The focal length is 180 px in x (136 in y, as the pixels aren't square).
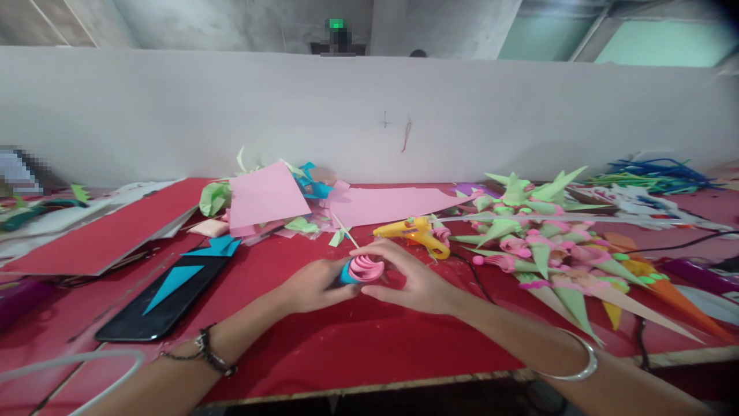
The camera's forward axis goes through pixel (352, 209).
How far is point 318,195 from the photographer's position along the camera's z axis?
47.1cm

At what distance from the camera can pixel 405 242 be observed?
35.0 cm

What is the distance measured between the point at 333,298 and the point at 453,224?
1.151 ft

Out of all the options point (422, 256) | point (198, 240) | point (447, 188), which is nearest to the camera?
point (422, 256)

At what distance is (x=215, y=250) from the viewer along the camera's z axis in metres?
0.309

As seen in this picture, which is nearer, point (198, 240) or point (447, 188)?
point (198, 240)

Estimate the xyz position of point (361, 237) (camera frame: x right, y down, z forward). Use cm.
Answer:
(1.7, 7.3, 36.5)

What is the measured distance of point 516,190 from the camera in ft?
1.125

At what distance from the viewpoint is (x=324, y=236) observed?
37.0cm

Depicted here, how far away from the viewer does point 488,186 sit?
615 millimetres

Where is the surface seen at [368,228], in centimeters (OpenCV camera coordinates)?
(3.3, 5.2, 39.8)

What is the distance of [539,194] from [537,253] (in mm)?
163

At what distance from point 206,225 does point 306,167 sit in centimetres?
27.9

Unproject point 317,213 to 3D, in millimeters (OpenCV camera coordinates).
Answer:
(-85, 11, 440)

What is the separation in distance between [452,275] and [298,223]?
304 millimetres

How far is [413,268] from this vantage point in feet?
0.613

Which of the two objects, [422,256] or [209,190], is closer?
[422,256]

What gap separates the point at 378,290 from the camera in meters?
0.180

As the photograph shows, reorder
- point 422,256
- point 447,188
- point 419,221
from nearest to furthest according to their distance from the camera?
point 419,221 → point 422,256 → point 447,188

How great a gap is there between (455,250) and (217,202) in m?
0.512

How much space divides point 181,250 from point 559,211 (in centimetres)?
69.5

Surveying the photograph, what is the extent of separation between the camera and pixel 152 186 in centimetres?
51.6
